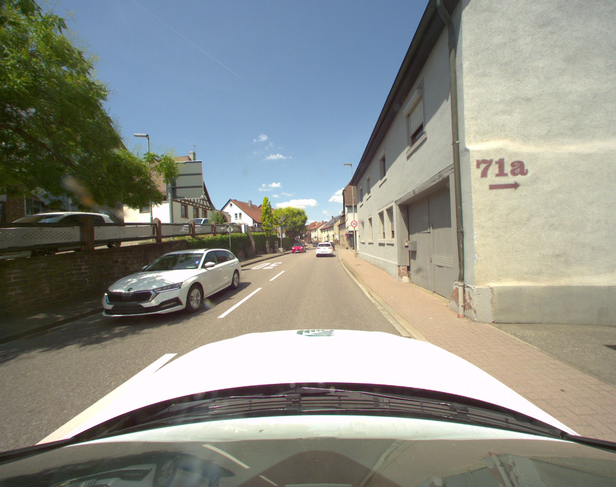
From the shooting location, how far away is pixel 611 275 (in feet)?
13.5

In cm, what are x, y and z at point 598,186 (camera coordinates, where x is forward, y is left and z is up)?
(416, -516, 99)

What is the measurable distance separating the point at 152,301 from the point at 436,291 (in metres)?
7.08

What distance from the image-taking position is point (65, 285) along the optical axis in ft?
20.7

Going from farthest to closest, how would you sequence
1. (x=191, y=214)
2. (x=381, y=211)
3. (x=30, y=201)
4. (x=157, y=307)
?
(x=191, y=214), (x=381, y=211), (x=30, y=201), (x=157, y=307)

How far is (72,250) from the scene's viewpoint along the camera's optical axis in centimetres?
756

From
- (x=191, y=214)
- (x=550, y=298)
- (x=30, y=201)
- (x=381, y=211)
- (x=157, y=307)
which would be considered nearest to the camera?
(x=550, y=298)

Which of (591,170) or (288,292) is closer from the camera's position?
(591,170)

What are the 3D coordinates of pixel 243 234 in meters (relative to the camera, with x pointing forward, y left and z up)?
(22.39, 6.68, 0.76)

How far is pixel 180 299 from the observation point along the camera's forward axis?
5173mm

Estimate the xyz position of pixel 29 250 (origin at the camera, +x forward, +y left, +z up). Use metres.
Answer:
(5.82, 7.15, -0.22)

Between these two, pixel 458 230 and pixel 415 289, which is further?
pixel 415 289

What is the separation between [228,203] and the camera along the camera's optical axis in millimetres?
49907

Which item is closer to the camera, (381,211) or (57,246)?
(57,246)

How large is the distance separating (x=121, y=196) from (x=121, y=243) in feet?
9.37

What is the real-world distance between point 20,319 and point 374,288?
349 inches

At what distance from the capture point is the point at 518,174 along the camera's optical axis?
4164 millimetres

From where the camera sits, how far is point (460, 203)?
178 inches

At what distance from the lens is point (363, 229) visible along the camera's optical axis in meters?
16.8

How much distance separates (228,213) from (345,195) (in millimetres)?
20431

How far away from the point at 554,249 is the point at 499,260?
3.24 ft

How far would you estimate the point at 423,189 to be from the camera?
6.18 m

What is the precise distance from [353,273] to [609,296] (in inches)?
290
